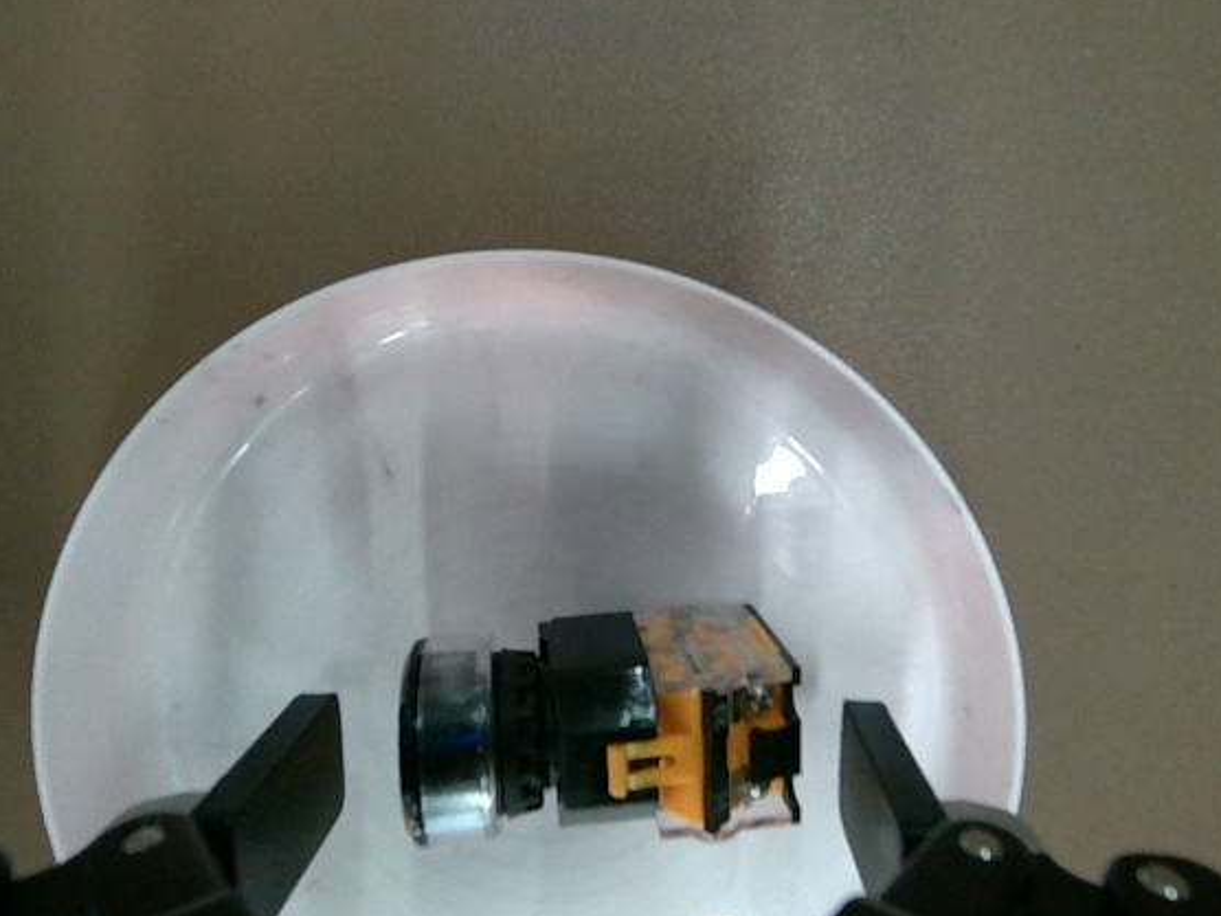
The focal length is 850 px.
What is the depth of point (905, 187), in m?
0.165
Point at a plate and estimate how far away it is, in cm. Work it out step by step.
Position in the image: (486, 442)
Edges: (49, 594), (1002, 594)
Span in the image = 1002 − 49 = 953 px
Actual span ≈ 17.6 cm
Depth = focal length × actual span ÷ span in the image = 850 × 17.6 ÷ 953 = 15.7 cm
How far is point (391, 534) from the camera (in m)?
0.170
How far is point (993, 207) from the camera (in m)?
0.165
